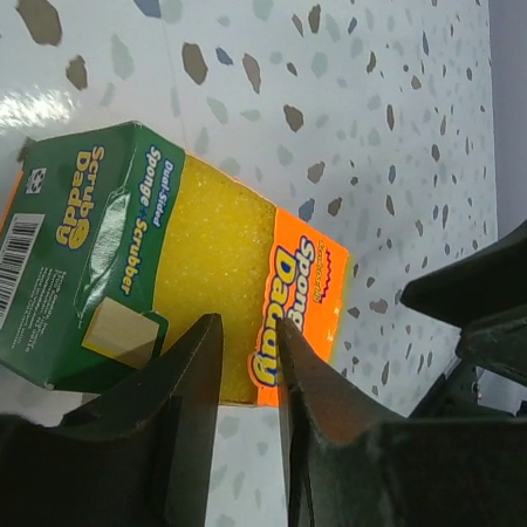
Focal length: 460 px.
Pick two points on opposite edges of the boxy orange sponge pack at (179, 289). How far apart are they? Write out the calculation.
Physical size: about 13.0 cm
Edges: (3, 221), (331, 348)
Apparent size = sqrt((331 - 3)^2 + (348 - 221)^2) = 352 px
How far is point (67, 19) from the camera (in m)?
0.169
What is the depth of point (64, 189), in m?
0.130
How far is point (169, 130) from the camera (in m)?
0.206
